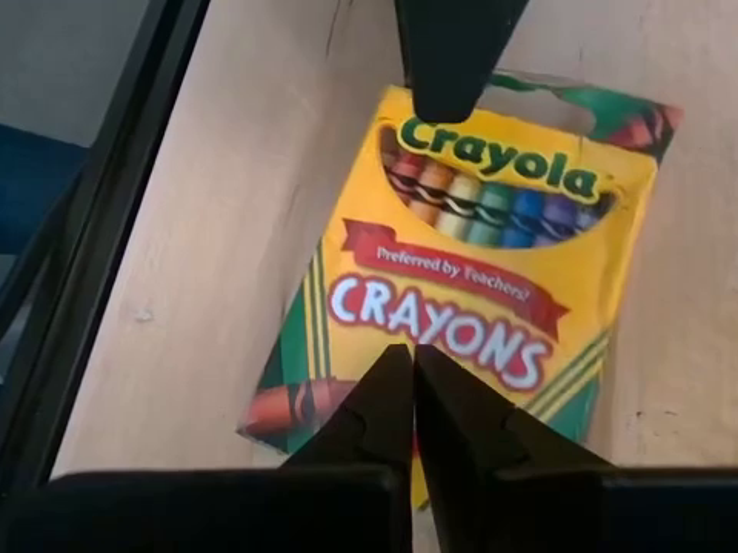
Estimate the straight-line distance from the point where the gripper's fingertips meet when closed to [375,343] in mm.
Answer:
10

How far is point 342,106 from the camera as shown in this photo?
14.4 centimetres

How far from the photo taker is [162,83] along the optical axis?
15.3 cm

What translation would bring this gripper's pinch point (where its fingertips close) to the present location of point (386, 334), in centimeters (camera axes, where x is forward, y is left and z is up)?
(0.2, 0.7, 0.6)

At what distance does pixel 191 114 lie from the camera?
0.149 m

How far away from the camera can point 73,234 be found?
0.139 meters

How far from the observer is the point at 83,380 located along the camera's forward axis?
126mm

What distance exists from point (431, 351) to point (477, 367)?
14mm

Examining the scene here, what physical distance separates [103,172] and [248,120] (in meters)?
0.045

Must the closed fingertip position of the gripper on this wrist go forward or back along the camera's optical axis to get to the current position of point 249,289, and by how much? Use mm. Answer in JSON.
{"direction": "forward", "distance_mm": 20}

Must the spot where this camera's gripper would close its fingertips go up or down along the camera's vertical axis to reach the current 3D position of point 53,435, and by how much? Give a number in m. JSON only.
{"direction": "down", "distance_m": 0.021}

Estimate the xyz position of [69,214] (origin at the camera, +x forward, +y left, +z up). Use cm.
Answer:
(14.1, 8.5, 1.8)

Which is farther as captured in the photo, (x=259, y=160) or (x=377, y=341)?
(x=259, y=160)

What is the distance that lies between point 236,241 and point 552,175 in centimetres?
8.2

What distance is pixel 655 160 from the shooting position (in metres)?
0.119

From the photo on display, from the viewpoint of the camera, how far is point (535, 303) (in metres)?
0.111

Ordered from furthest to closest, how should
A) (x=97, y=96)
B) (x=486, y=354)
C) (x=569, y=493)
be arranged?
(x=97, y=96), (x=486, y=354), (x=569, y=493)

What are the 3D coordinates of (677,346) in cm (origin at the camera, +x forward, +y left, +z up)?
(11.3, -7.1, -1.6)

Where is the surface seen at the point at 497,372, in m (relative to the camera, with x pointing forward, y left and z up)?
(0.107, -0.028, -0.021)

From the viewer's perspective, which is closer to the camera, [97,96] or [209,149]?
[209,149]

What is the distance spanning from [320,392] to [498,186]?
63 millimetres

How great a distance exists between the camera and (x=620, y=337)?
0.378ft

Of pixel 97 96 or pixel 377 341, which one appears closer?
pixel 377 341

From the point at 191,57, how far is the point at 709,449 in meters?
0.176

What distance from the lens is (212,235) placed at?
135mm

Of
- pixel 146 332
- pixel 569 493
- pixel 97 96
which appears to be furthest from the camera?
pixel 97 96

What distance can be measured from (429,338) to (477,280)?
17mm
